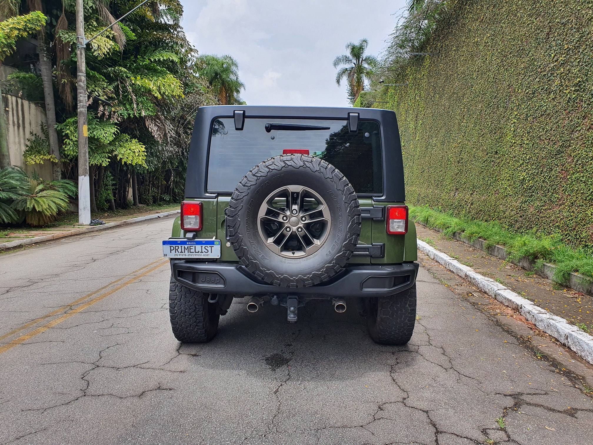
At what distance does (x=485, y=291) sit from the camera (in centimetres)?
599

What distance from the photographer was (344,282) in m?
3.26

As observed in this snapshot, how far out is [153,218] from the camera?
1916cm

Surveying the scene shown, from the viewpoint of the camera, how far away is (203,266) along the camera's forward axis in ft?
11.0

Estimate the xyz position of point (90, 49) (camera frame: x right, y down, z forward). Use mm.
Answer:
(-7677, -6452, 15266)

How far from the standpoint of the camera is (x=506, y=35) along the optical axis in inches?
340

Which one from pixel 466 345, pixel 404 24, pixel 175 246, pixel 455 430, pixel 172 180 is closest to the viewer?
pixel 455 430

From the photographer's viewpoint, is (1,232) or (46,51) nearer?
(1,232)

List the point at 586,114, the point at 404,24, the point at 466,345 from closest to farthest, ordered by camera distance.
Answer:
1. the point at 466,345
2. the point at 586,114
3. the point at 404,24

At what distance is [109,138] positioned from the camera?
15.1 meters

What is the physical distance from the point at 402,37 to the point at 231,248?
1419 cm

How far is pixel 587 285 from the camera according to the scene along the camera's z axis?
5340 mm

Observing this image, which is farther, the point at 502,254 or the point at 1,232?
the point at 1,232

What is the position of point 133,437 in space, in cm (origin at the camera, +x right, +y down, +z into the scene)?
(-97, 128, 245)

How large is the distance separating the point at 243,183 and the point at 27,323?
127 inches

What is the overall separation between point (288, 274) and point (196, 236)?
92cm

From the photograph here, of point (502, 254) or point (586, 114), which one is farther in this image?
point (502, 254)

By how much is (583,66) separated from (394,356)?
5.34 metres

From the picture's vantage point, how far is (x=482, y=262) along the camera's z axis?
7.62m

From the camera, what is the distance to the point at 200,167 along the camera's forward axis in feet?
11.6

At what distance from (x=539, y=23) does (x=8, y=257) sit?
11.4m

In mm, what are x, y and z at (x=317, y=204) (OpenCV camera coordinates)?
(164, -141, 3254)

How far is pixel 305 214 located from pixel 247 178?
1.70ft
